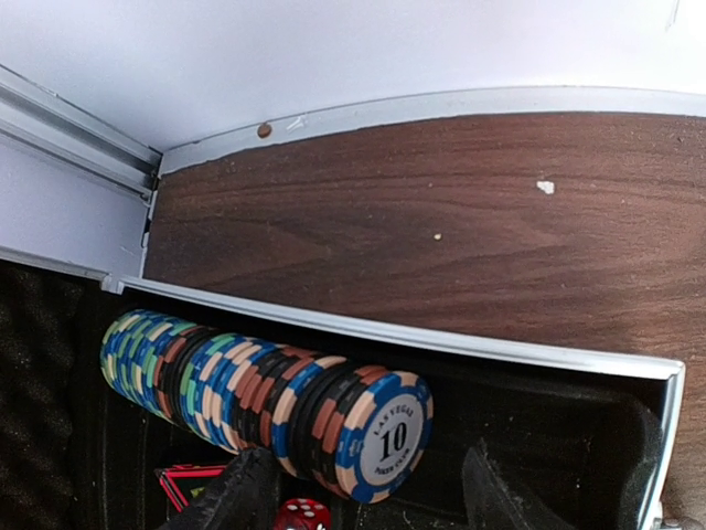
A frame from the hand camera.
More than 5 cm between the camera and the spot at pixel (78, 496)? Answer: Yes
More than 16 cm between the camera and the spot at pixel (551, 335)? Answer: No
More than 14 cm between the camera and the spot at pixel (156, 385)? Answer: No
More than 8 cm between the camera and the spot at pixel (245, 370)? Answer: Yes
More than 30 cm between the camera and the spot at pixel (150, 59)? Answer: No
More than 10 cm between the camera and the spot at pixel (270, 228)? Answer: Yes
